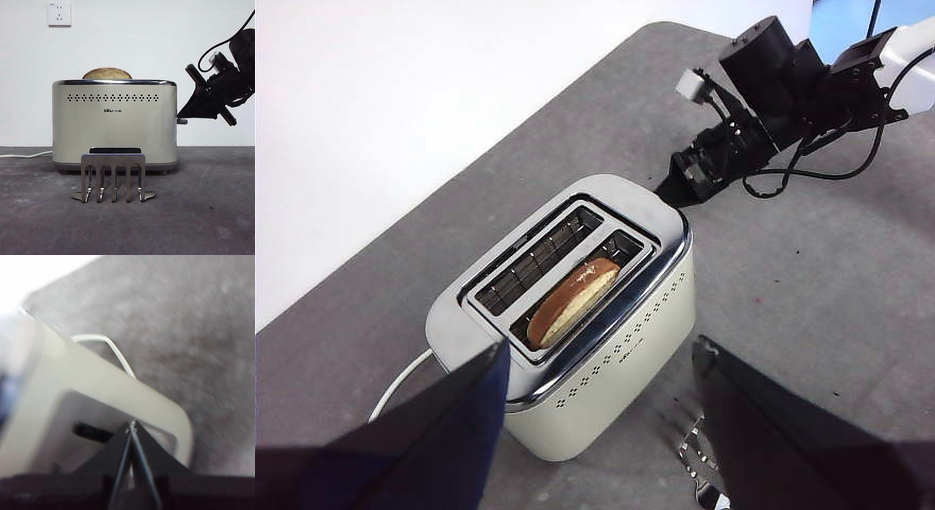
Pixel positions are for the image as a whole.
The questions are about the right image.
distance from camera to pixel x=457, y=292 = 18 inches
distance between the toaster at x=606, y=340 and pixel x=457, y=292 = 6 inches
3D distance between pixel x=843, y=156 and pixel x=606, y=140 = 14 inches
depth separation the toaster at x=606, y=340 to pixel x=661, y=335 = 3 inches
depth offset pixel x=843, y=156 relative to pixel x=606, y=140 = -4 inches
